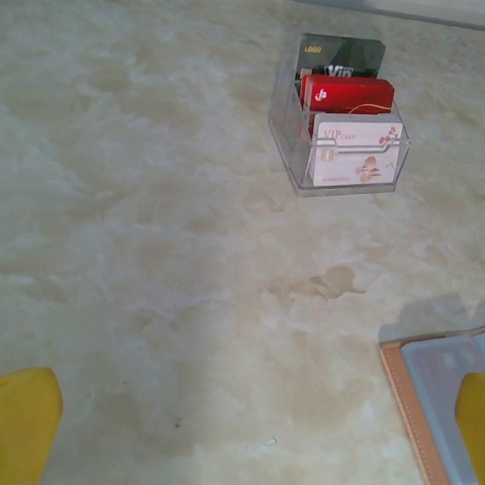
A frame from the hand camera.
distance the reddish credit card @ (325, 93) and the dark VIP credit card @ (325, 55)
Round it. 4 cm.
Can the hand, opened 1 cm, get around the reddish credit card @ (325, 93)? Return a boolean. False
